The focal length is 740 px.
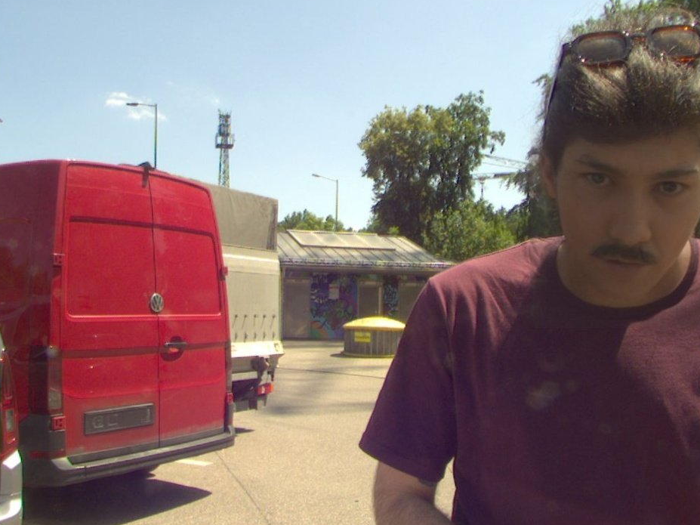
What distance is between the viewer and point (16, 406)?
373cm

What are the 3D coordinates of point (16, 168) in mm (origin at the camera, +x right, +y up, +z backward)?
(-2515, 639, -5003)

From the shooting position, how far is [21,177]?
4.96 metres

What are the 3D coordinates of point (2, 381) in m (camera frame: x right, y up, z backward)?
(-2.01, -0.62, -3.77)

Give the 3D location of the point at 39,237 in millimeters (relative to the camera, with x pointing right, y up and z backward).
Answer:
(-2244, 162, -4757)

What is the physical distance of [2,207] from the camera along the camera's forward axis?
4.99 metres

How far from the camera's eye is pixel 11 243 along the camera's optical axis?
4895mm

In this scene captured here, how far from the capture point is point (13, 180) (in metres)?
5.00

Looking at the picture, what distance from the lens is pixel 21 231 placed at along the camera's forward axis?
4.86m

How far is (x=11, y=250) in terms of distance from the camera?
4.86 meters

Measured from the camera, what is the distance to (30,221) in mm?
4817

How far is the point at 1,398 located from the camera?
3.71 m
